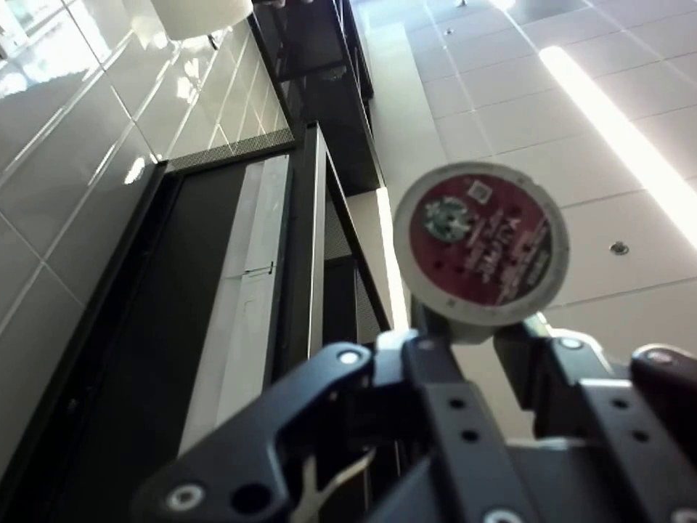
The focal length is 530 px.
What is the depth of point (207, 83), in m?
1.37
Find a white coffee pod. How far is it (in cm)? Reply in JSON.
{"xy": [481, 243], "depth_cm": 13.7}
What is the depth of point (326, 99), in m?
2.12
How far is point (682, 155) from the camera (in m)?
2.23
